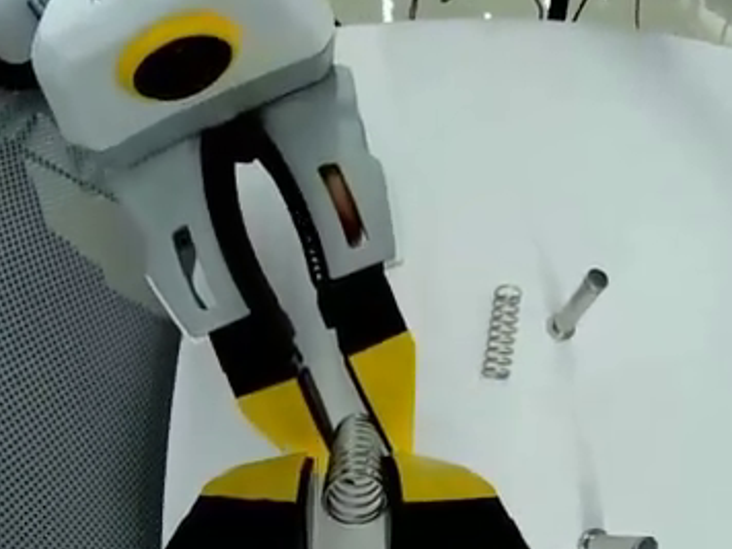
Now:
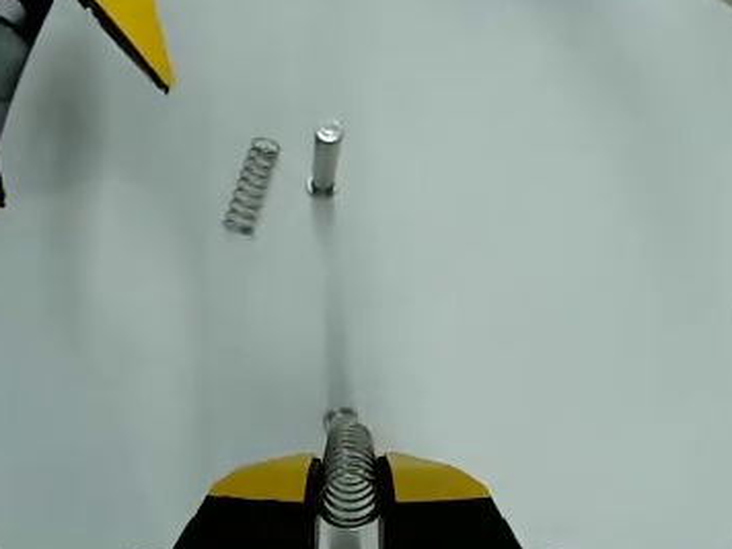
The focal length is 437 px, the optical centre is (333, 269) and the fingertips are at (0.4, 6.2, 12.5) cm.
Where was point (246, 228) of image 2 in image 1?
[503, 373]
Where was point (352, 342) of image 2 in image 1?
[598, 470]
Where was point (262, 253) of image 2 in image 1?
[518, 397]
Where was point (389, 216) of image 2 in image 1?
[617, 348]
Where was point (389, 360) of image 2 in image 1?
[629, 481]
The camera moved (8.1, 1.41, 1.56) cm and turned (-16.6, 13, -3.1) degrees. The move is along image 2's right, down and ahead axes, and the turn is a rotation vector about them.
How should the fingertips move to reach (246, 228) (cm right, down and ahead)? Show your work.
In image 1: (503, 373)
Lens distortion: too large to triangulate
Depth by eye ~ 22.5 cm
Right of the camera = (x - centre x) * depth / focal length = (246 - 333) * 22.5 / 437 = -4.5 cm
Down from the camera = (y - centre y) * depth / focal length = (228 - 269) * 22.5 / 437 = -2.1 cm
From the fingertips = (right, down, depth) - fingertips = (-4.5, -2.1, 22.5) - (0.4, 6.2, 12.5) = (-4.9, -8.3, 10.0) cm
If I closed now, would that point be between the fingertips? no
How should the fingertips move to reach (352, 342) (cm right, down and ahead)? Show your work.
In image 1: (598, 470)
Lens distortion: too large to triangulate
Depth by eye ~ 21.4 cm
Right of the camera = (x - centre x) * depth / focal length = (352 - 333) * 21.4 / 437 = 0.9 cm
Down from the camera = (y - centre y) * depth / focal length = (342 - 269) * 21.4 / 437 = 3.6 cm
From the fingertips = (right, down, depth) - fingertips = (0.9, 3.6, 21.4) - (0.4, 6.2, 12.5) = (0.5, -2.6, 8.9) cm
If I closed now, would that point be between the fingertips? no
